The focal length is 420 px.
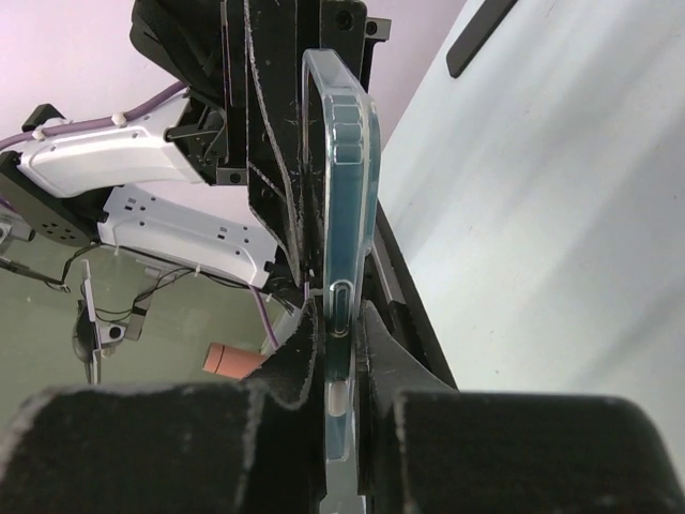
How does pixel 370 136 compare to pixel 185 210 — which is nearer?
pixel 370 136

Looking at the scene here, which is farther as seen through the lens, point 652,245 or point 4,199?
point 4,199

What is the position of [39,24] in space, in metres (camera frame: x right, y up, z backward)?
(-0.460, 0.351, -0.618)

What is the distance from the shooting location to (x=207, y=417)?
0.033m

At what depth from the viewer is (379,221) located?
66.1 centimetres

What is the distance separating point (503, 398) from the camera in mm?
34

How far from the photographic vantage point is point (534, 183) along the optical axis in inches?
14.28

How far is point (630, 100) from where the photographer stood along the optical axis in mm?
300

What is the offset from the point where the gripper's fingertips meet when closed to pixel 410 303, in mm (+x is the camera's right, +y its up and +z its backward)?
(76, -35, -344)

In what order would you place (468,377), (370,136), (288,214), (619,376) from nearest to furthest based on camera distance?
1. (370,136)
2. (288,214)
3. (619,376)
4. (468,377)

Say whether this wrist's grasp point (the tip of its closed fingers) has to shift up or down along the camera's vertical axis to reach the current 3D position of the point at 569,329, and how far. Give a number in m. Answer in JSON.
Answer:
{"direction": "down", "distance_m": 0.030}

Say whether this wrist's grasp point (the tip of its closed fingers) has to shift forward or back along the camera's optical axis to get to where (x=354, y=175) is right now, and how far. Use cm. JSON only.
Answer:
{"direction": "back", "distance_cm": 5.2}

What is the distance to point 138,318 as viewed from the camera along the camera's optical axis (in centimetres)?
92.1

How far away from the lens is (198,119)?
1.084ft

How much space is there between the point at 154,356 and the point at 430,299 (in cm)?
83.0

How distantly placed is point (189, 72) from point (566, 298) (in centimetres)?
29.5

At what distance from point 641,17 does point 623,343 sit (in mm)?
253

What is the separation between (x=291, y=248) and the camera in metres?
0.197

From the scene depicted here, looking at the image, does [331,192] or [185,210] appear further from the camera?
[185,210]

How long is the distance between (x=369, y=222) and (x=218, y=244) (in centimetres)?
41.4

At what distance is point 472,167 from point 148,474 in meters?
0.474

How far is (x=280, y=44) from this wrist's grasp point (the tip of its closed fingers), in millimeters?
115

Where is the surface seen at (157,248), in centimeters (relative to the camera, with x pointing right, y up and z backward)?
(-22.0, 1.2, -48.3)

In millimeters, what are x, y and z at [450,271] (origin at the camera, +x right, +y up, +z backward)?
(107, -12, -437)

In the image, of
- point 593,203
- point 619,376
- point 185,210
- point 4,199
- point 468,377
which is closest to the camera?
point 619,376

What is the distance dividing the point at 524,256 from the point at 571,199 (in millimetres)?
56

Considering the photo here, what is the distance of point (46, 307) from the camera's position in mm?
984
